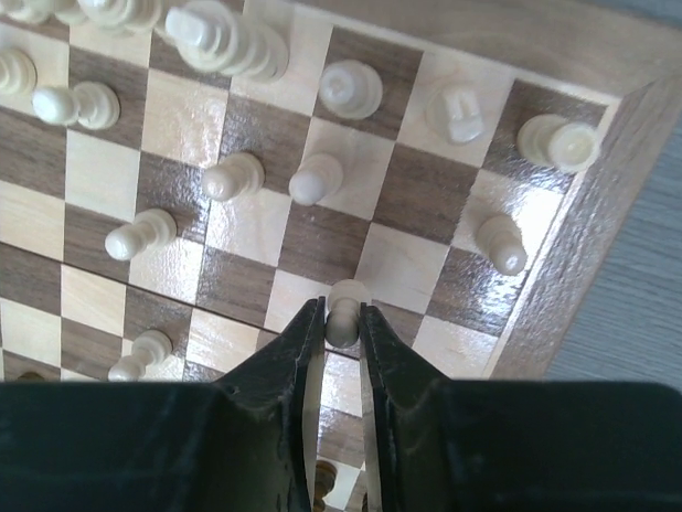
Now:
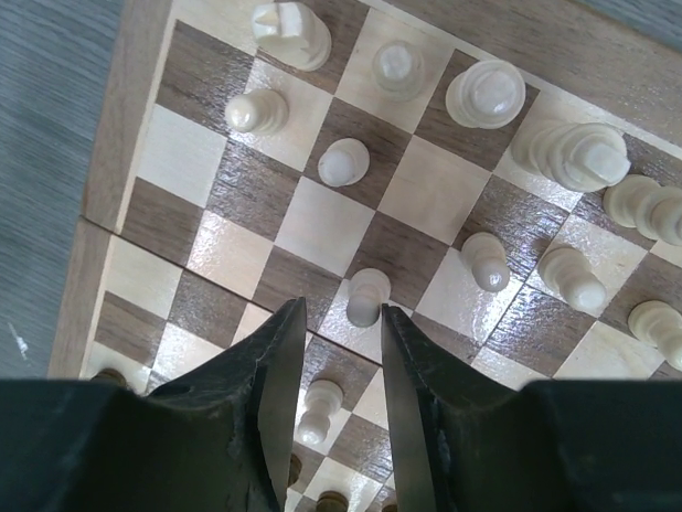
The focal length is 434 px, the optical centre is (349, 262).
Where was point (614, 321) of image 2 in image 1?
[388, 221]
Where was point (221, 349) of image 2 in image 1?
[55, 316]
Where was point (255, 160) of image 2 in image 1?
[23, 122]
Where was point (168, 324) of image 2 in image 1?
[2, 300]
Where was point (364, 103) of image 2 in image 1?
[97, 45]
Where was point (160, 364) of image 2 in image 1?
[9, 341]
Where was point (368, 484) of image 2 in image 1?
hidden
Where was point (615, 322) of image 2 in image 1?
[390, 222]
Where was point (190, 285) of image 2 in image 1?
[9, 257]
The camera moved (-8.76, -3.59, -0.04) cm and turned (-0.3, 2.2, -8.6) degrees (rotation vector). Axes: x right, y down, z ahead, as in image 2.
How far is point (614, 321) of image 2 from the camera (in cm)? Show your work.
Same point in image 1: (388, 221)
Lens distortion: small
Without the rotation = (388, 221) rotated by (0.3, -2.2, 8.6) degrees = (377, 224)
Shift in x = 377 - 614 = -237 px
Pixels from centre = 377 - 349 = 28 px
Depth = (focal length × move right - pixels from centre × move ahead) / shift = (434 × (-8.76) - 28 × (-0.04)) / (-237) = (-3801.84 - (-1.12)) / (-237) = -3800.72 / (-237) = 16.0 cm
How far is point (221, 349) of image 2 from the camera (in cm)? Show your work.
Same point in image 1: (55, 316)
Lens distortion: small
Without the rotation = (55, 316) rotated by (0.3, -2.2, 8.6) degrees = (25, 268)
Shift in x = 25 - 221 = -196 px
Pixels from centre = 25 - 349 = -324 px
Depth = (focal length × move right - pixels from centre × move ahead) / shift = (434 × (-8.76) - (-324) × (-0.04)) / (-196) = (-3801.84 - 12.96) / (-196) = -3814.8 / (-196) = 19.5 cm
